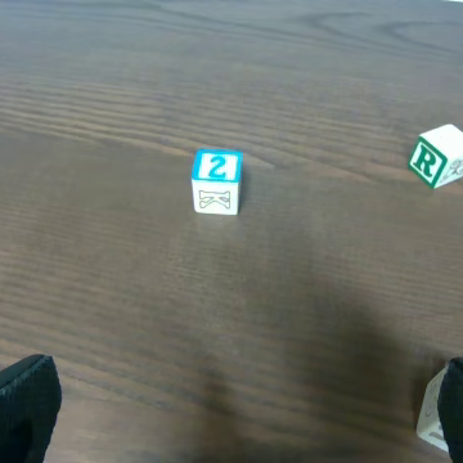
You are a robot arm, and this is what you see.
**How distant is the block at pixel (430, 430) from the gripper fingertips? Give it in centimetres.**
It's 13.9 cm.

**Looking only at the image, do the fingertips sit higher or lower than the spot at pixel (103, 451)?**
In the image, the fingertips appear higher than the spot at pixel (103, 451).

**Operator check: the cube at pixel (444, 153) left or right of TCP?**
Right, no doubt.

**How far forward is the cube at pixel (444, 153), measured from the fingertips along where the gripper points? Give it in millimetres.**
About 205 mm, forward only.

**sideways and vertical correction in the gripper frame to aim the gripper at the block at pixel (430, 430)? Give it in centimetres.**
Move the gripper 8.5 cm right and 9.2 cm down.

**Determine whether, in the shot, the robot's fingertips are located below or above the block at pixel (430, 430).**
The robot's fingertips appear above the block at pixel (430, 430) in the shot.

